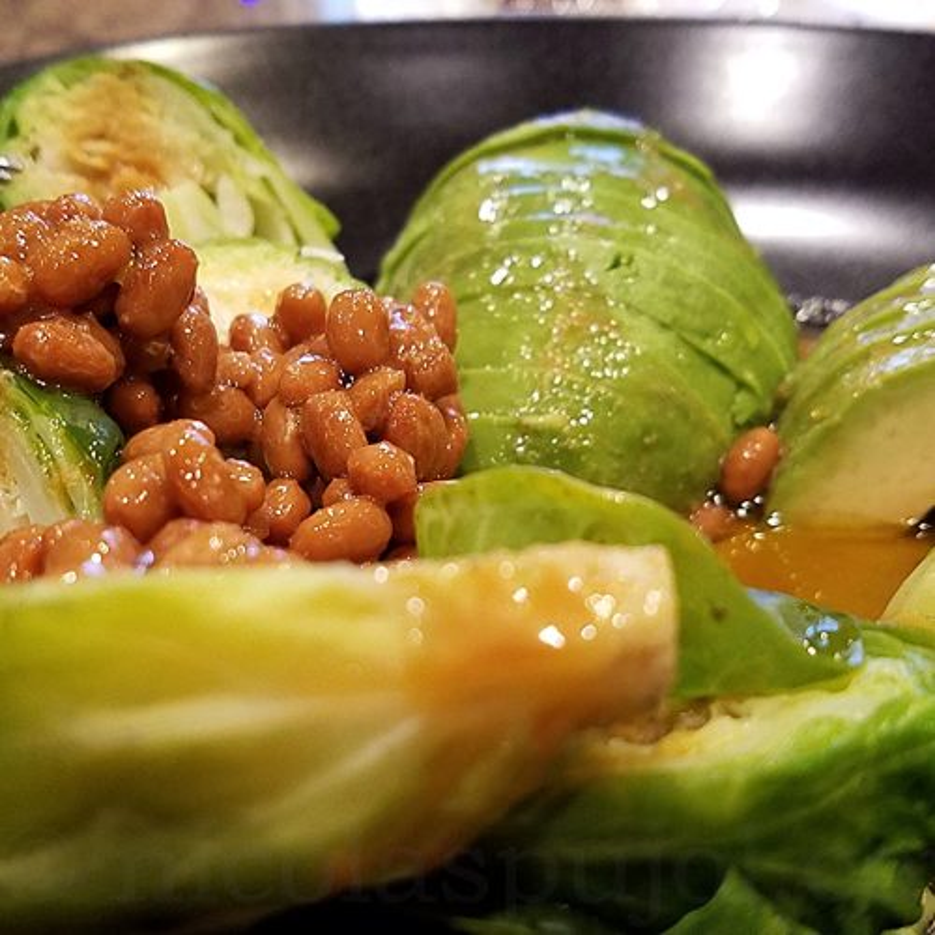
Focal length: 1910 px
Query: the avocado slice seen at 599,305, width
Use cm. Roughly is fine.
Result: 5 centimetres
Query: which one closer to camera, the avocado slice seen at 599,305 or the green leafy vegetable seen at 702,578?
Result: The green leafy vegetable
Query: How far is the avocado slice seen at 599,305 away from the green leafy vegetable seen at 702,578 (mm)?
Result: 83 millimetres
